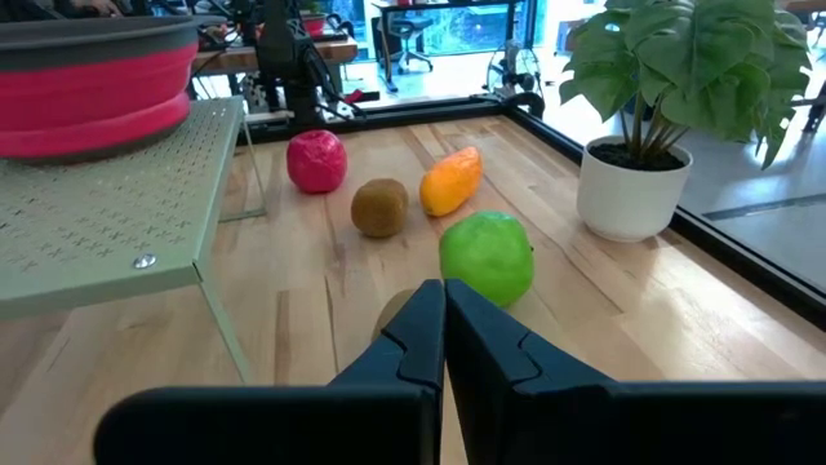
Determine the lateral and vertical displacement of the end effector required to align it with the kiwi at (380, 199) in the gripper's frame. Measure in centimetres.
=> Move the gripper 4.1 cm to the left and 6.4 cm down.
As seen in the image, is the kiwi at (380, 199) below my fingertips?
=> No.
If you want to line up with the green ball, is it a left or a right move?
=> Right, judging by the image.
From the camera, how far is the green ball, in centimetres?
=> About 30.9 cm.
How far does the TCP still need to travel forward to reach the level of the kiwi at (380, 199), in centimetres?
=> About 30.9 cm along the axis.
